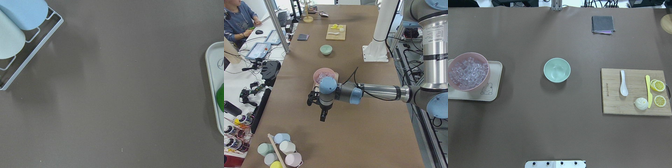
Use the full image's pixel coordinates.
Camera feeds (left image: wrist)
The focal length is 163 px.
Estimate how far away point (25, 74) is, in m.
0.39
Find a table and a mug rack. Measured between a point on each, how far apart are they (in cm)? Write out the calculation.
Table: at (122, 104), depth: about 37.7 cm
Mug rack: at (35, 52), depth: about 39.3 cm
Gap across the image: about 24.5 cm
Depth gap = 39.3 - 37.7 = 1.6 cm
Total distance = sqrt(gap across the image^2 + depth gap^2) = sqrt(24.5^2 + 1.6^2) = 24.6 cm
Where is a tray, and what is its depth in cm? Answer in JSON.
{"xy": [209, 77], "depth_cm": 36.3}
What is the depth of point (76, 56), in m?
0.39
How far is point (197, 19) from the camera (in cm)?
39.0
